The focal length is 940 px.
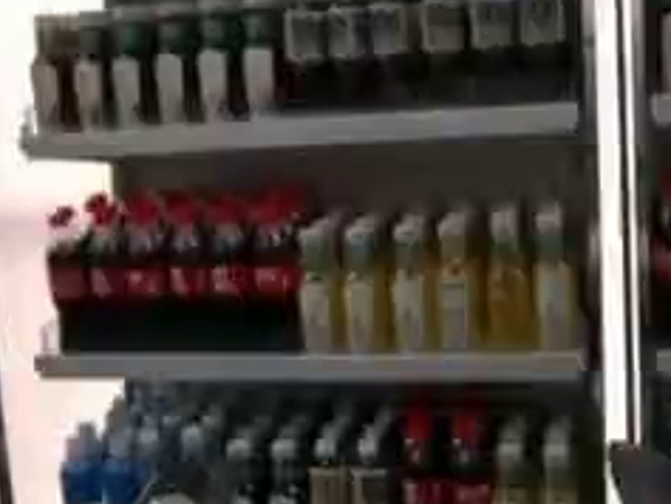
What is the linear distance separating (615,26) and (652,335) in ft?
1.344

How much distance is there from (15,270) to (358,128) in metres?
1.201

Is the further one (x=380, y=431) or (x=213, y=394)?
(x=213, y=394)

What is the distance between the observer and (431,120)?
52.54 inches

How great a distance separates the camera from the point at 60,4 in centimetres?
212.4

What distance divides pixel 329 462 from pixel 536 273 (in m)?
0.431

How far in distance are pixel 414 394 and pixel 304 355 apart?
25.1cm

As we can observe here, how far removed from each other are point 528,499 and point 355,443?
0.294m

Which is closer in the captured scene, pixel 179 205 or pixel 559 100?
pixel 559 100

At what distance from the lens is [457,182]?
168.0 cm

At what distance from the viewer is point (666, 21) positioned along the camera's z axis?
4.097 feet

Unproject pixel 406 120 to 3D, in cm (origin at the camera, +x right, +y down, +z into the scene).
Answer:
(10.3, -18.8, 134.4)

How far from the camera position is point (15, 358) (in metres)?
2.293

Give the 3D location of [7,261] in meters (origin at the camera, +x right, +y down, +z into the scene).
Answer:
(-0.765, 0.024, 2.260)

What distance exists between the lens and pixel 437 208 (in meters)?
1.522

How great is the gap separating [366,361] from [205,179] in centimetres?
58.0

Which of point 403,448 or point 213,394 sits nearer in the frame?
point 403,448

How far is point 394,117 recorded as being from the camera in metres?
1.347

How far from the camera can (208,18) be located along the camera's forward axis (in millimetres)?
1471

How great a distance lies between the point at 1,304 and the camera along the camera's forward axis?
228.2 centimetres

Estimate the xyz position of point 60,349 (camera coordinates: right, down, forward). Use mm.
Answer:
(-443, 159, 1558)
